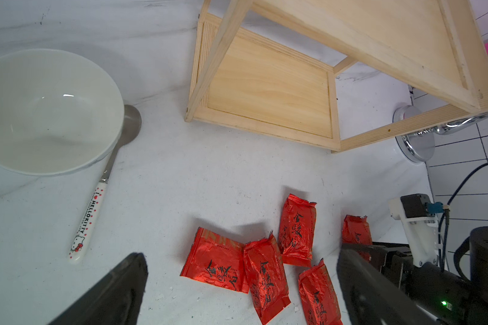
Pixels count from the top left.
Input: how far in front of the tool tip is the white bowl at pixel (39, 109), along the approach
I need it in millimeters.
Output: The axial distance from the jaws to the white bowl at pixel (39, 109) is 160 mm.
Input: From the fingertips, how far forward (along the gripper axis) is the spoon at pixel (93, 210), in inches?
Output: Along the tool axis, the spoon at pixel (93, 210) sits beyond the tool tip by 4.4 in.
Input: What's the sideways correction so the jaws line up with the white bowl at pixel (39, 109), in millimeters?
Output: Measured left/right from the fingertips, the white bowl at pixel (39, 109) sits 222 mm left.
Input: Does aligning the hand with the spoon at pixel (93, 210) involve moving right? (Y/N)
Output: N.
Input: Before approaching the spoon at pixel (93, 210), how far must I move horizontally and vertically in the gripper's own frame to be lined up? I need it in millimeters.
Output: In the tool frame, pointing the fingers straight at the spoon at pixel (93, 210) calls for a shift of 162 mm left and 80 mm down.
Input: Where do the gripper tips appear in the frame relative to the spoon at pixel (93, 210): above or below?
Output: In the frame, the gripper tips are below the spoon at pixel (93, 210).
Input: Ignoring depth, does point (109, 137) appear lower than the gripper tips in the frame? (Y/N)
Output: N.
